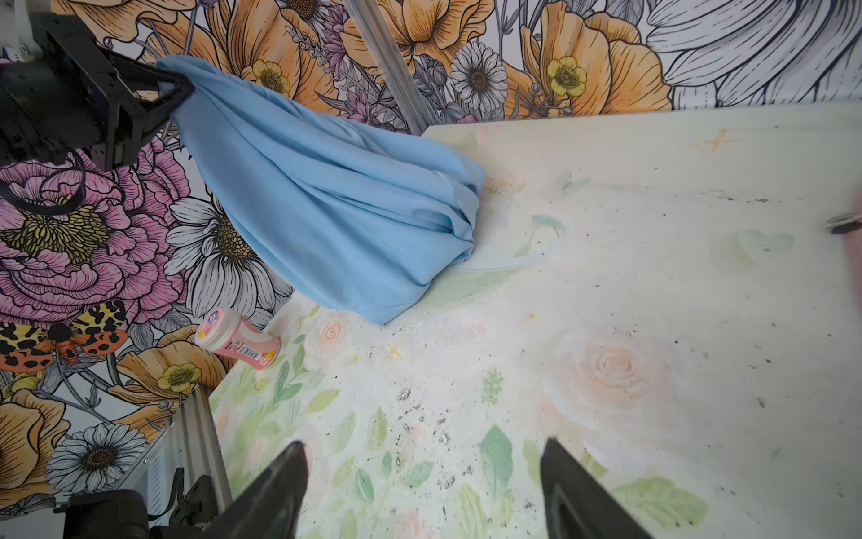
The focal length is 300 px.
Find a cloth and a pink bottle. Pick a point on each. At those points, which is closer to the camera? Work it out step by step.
Cloth: at (348, 201), depth ≈ 35.9 cm
Pink bottle: at (229, 335), depth ≈ 45.0 cm
Comparison: 35.9 < 45.0
Closer: cloth
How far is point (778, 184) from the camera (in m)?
0.277
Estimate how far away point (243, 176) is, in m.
0.324
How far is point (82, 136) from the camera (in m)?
0.239
